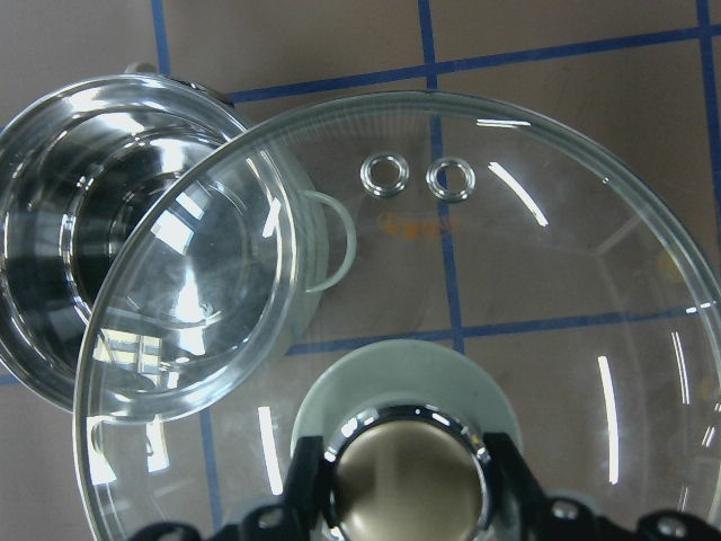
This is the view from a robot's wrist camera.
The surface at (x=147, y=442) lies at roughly 21.8 centimeters from the camera.
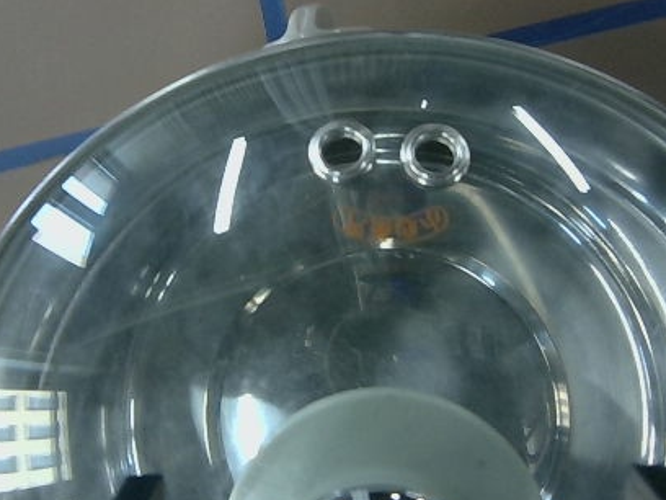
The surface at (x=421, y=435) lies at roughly 15.6 centimeters from the camera.
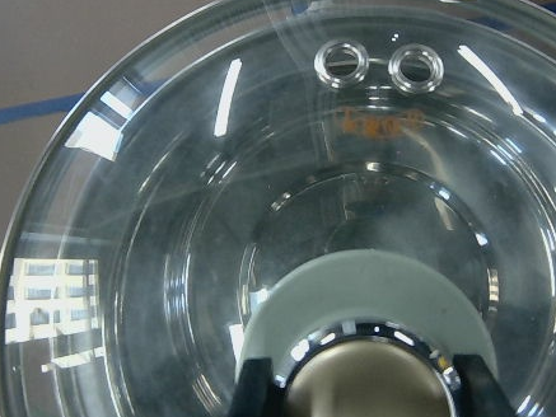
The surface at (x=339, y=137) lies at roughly 22.0 centimeters from the camera.
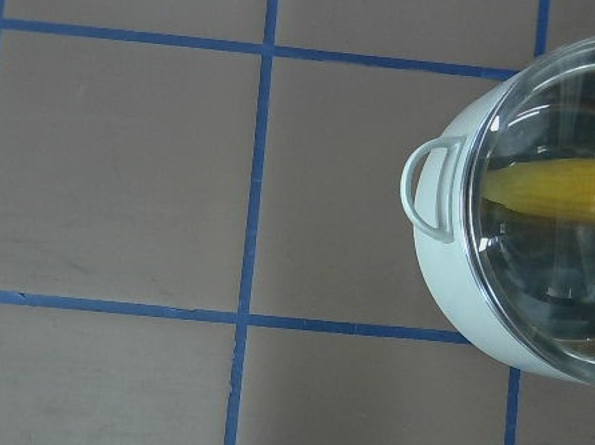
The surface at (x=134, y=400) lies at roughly 51.8 centimeters from the camera.
